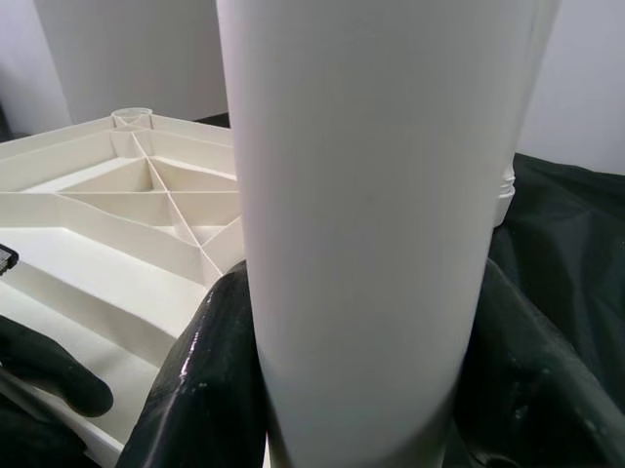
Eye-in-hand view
* **camera distance point column 549, row 211 minus point column 472, row 337 (mm):** 385
* **distance from camera to point column 546, row 290 (mm):** 309
* **foreground pick, point column 57, row 362 vs point column 473, row 318:** point column 473, row 318
